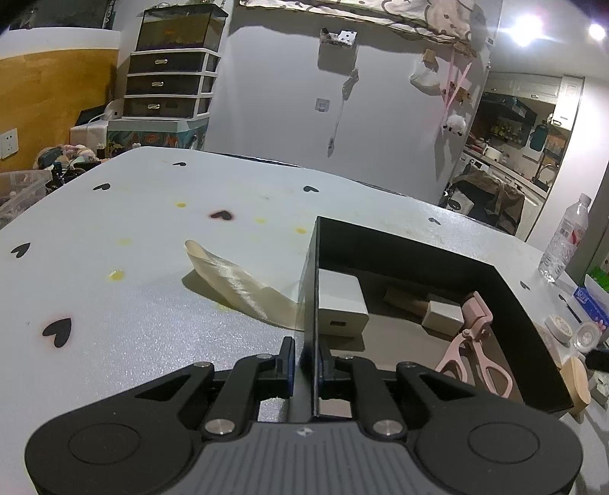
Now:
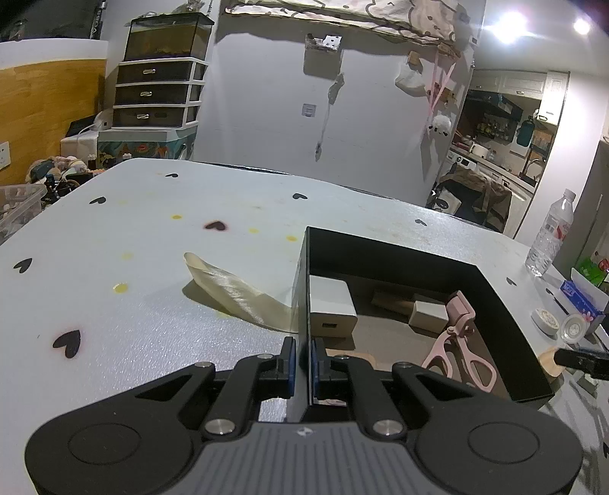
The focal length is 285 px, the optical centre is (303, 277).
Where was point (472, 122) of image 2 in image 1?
[486, 124]
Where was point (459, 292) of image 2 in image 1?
[475, 293]
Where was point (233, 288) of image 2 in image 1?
[236, 280]
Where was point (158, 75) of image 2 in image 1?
[170, 65]
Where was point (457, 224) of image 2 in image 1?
[471, 225]
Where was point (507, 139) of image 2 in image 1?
[520, 143]
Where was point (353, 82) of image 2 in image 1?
[368, 77]
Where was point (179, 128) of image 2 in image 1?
[190, 119]
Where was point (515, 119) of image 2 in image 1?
[529, 123]
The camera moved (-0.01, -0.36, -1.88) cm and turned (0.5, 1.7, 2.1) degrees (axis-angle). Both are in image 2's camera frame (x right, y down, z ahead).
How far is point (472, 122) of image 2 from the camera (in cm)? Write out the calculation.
Match in image 1: (486, 124)
Lens distortion: too large to triangulate
Estimated depth ≈ 271.7 cm
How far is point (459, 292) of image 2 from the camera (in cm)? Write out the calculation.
Match in image 1: (475, 293)
Lens distortion: too large to triangulate
Estimated depth ≈ 27.8 cm
